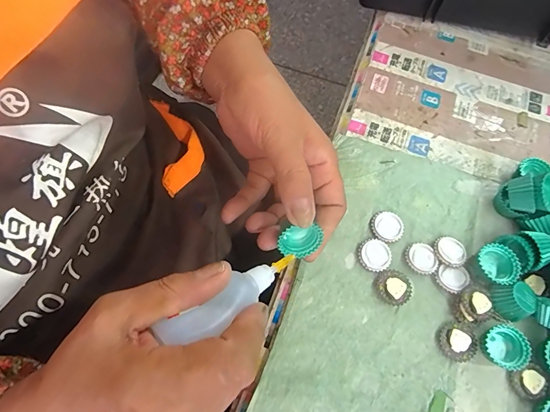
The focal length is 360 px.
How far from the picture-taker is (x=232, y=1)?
10.73 inches

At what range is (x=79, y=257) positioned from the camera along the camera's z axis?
0.268 m

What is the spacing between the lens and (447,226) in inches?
12.56

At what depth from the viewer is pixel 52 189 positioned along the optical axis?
237 millimetres

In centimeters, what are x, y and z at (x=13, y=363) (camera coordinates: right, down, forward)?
(-17.4, 10.5, 23.9)

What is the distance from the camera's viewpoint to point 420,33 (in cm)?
40.5

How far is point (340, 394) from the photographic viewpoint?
0.876ft

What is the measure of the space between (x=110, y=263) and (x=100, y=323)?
0.405 feet

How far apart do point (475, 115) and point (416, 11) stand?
136 millimetres

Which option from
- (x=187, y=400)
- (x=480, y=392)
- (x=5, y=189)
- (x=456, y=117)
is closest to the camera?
(x=187, y=400)

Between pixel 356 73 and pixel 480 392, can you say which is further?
pixel 356 73

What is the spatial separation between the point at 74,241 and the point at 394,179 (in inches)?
10.68

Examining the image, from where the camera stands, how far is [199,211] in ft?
1.209

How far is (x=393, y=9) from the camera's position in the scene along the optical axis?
40.2cm

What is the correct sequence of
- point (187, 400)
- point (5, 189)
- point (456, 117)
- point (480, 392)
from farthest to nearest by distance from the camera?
point (456, 117) > point (480, 392) > point (5, 189) > point (187, 400)

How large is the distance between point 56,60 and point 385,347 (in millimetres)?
298

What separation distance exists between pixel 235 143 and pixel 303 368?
18.5 centimetres

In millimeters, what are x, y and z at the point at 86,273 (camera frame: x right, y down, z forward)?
(-144, 52, 275)

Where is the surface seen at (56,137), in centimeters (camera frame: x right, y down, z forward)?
(-13.4, -4.2, 22.0)

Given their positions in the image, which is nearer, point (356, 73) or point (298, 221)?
point (298, 221)

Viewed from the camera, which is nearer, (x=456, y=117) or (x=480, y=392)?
(x=480, y=392)

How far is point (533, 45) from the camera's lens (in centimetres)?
40.3

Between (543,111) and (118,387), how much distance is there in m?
0.448
